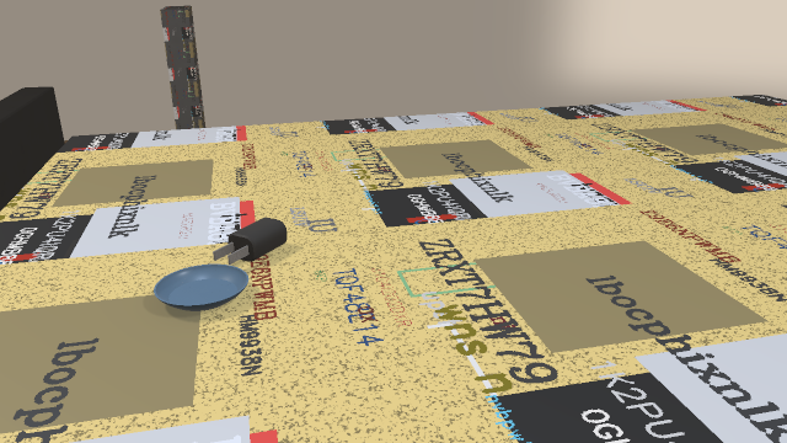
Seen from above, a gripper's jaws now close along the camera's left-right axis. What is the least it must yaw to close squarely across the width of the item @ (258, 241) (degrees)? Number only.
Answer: 29
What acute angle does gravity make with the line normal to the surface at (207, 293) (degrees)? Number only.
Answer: 0
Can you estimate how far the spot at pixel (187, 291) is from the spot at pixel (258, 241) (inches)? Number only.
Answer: 2.4
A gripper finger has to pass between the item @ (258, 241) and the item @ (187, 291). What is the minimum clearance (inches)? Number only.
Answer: 0.2
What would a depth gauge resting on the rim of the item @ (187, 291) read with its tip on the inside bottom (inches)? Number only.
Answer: 0.3
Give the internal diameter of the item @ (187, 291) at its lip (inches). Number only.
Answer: 2.1
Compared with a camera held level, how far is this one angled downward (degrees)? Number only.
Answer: 21
